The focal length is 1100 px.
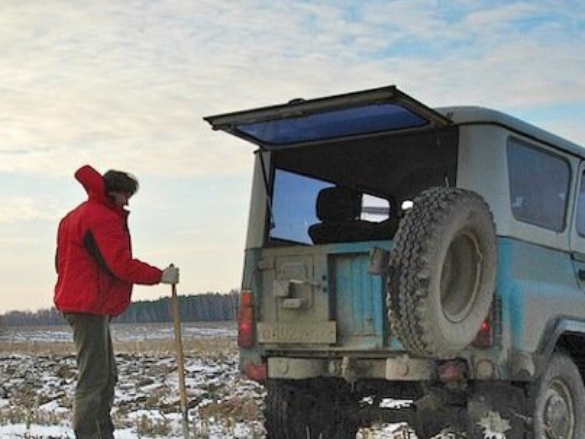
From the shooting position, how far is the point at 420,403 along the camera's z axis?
6714mm

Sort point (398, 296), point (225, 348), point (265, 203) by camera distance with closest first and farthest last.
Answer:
point (398, 296)
point (265, 203)
point (225, 348)

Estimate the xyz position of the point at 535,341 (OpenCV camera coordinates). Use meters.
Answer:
(1.42, 0.72, 6.64)

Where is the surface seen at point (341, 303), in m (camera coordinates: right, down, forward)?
(0.29, 0.52, 6.83)

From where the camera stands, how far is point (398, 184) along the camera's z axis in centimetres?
782

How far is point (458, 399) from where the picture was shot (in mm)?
6615

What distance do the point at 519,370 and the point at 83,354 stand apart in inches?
123

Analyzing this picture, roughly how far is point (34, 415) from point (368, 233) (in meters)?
4.70

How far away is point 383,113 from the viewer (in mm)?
6524

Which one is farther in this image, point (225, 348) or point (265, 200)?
point (225, 348)

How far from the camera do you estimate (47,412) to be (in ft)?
37.5

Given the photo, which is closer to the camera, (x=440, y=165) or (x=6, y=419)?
(x=440, y=165)

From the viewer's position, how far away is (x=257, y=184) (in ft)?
24.5

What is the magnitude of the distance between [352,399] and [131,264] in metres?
1.80

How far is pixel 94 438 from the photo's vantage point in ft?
25.0

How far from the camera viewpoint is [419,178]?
305 inches

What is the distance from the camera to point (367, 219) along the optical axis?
7.85 metres

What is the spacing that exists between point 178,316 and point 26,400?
4.61 m

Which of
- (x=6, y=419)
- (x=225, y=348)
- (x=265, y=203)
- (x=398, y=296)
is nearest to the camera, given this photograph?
(x=398, y=296)

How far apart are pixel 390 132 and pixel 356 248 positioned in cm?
76

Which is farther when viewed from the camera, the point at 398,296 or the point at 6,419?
the point at 6,419

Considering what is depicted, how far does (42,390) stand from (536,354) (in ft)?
28.2

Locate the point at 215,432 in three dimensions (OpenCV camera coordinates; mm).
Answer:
(-679, 1849, 9576)
